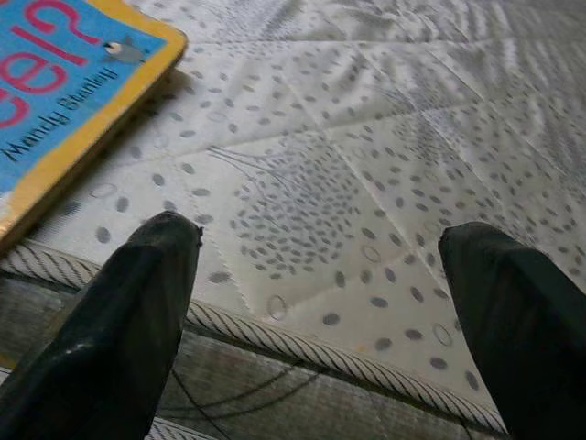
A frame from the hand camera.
Range to the spot at (355, 400) in meters?
0.156 meters
I need to know which of the spot at (547, 99) and the spot at (136, 92) is farther from the camera.
The spot at (547, 99)
The spot at (157, 162) vs the spot at (321, 148): is the first one farther from the camera? True or false?
False
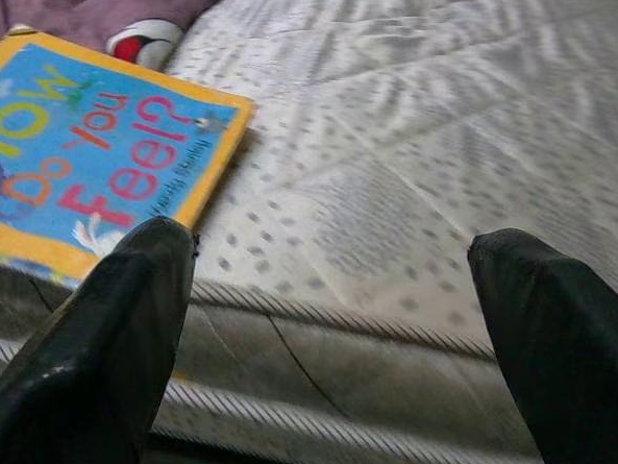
Range to the spot at (406, 382) in meters?
0.225 meters
I need to know which of the spot at (19, 273) and the spot at (329, 237) is farther from the camera.
The spot at (329, 237)
The spot at (616, 206) vs the spot at (269, 269): is the first one farther from the camera? True or false?
True
